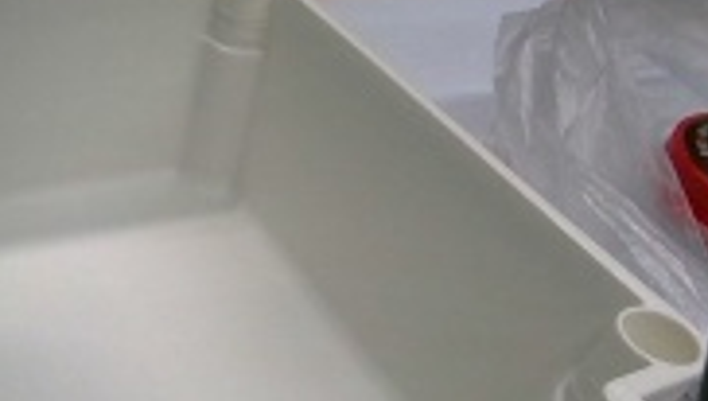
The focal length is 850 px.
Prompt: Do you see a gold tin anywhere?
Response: Nope

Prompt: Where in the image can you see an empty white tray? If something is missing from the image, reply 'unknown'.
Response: column 418, row 266

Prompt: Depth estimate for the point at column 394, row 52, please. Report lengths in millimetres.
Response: The depth is 454 millimeters.

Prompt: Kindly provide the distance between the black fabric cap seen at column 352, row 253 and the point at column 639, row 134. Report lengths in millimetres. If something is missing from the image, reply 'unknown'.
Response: unknown

